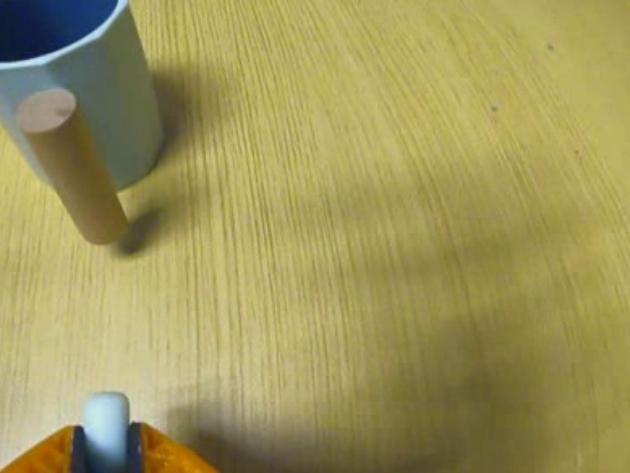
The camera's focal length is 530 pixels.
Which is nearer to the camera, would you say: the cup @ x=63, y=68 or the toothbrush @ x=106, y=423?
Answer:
The toothbrush.
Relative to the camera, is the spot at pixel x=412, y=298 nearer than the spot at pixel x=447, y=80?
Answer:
Yes.
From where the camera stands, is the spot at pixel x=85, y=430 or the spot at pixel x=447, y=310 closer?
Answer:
The spot at pixel x=85, y=430.
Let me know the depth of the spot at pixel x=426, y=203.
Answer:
25.2 centimeters.
